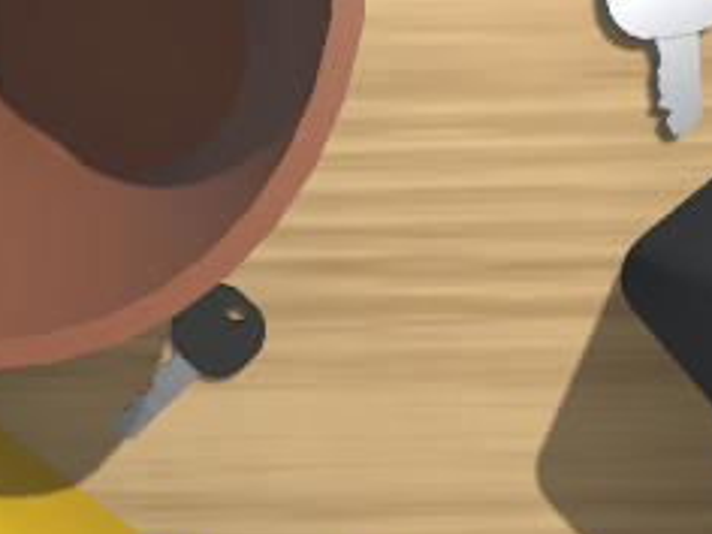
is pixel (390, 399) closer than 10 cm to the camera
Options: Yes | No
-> No
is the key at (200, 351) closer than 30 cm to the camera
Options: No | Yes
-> Yes
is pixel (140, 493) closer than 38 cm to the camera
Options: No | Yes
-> Yes
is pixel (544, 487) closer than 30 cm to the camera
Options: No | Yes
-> Yes
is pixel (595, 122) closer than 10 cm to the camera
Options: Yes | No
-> No
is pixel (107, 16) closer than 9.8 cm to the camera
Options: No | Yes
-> No
